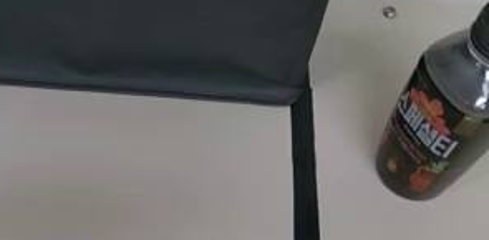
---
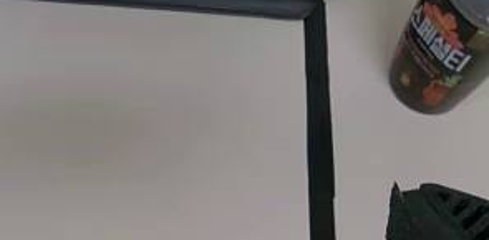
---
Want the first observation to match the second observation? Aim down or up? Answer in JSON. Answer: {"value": "down"}
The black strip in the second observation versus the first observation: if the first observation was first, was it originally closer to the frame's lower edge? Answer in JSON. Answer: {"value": "yes"}
